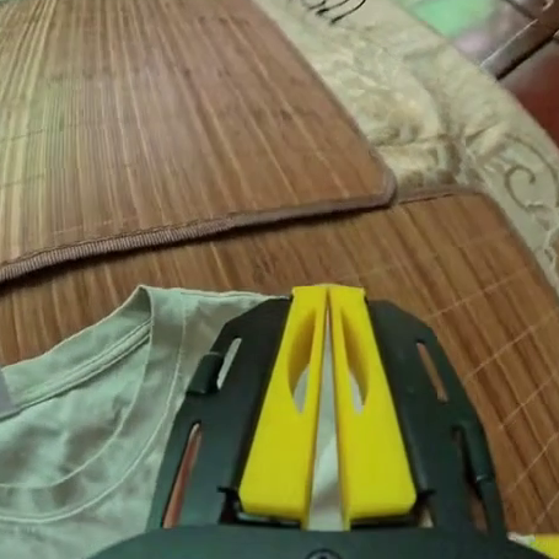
### As seen in the photo, which lies farther from the camera: the spot at pixel x=404, y=420 or the spot at pixel x=441, y=322?
The spot at pixel x=441, y=322.

### What's the camera depth reading for the spot at pixel x=504, y=354? In meters, please.
Approximately 0.335 m.

### The spot at pixel x=294, y=473 — depth? In meters, please.
Approximately 0.064 m.

